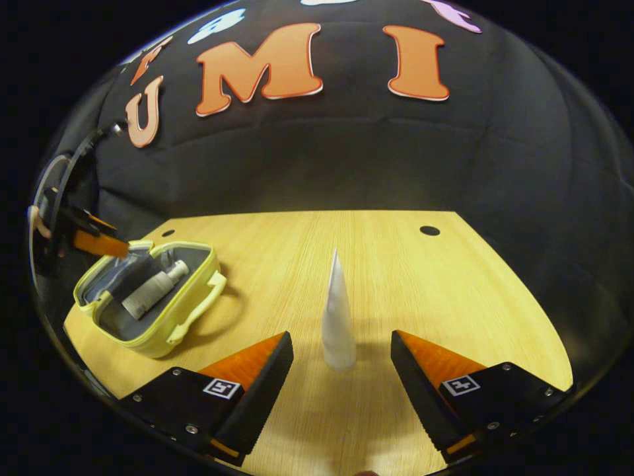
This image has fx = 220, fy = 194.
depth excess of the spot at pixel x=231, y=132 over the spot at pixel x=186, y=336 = 9.0 inches.
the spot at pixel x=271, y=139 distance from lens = 19.4 inches.
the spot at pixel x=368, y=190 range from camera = 23.0 inches.
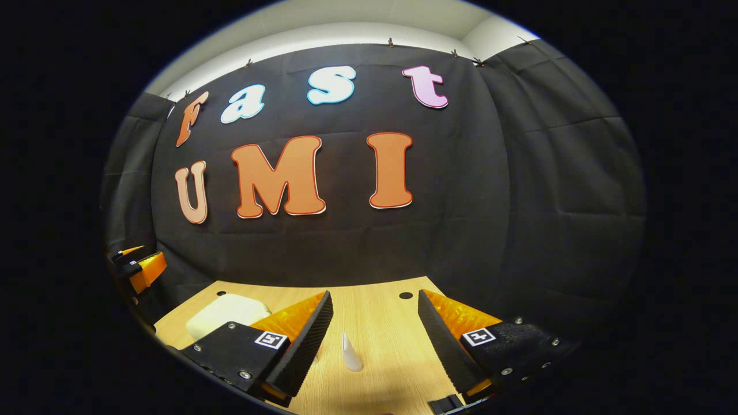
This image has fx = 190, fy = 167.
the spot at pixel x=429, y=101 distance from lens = 24.8 inches.
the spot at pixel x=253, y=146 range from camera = 21.3 inches.
